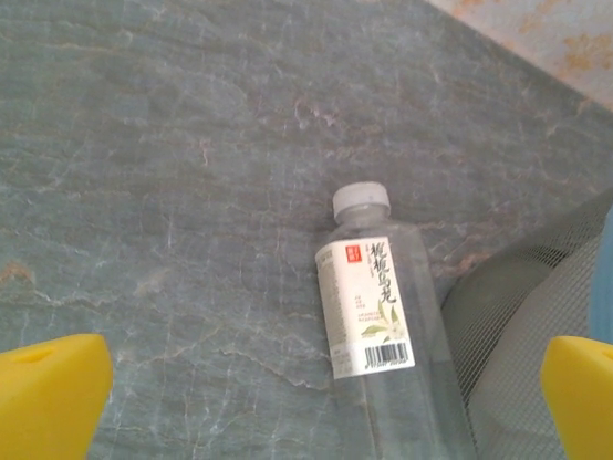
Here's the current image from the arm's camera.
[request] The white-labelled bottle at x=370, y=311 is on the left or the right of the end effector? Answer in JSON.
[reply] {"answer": "right"}
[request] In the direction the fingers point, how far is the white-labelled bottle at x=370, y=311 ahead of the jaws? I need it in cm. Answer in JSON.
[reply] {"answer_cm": 13.6}
